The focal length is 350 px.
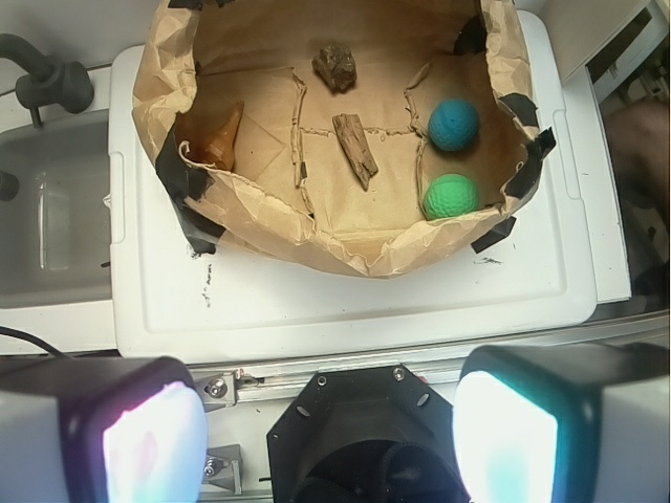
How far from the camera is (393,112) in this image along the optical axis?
306 millimetres

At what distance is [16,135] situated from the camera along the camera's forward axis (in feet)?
1.095

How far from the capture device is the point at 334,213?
0.298 m

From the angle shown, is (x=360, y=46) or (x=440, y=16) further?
(x=360, y=46)

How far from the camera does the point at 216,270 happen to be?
29.5cm

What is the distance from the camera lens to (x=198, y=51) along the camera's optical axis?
0.279 metres

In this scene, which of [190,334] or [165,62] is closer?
[165,62]

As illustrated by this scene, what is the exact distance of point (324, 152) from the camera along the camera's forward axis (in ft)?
0.994

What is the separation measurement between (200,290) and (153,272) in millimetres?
46

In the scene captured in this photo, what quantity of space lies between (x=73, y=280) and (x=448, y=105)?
0.367 metres

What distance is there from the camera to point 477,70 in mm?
285

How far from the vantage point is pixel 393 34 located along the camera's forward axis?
0.992 feet

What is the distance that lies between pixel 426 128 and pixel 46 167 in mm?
371

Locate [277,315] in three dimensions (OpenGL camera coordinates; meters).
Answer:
(-0.035, -0.050, -0.290)

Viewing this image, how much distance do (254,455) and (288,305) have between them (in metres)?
0.127

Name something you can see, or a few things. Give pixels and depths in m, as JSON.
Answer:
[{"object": "green ball", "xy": [451, 196], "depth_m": 0.253}, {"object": "blue ball", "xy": [453, 126], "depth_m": 0.271}]

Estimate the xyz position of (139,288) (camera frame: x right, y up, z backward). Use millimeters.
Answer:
(-156, -28, -296)
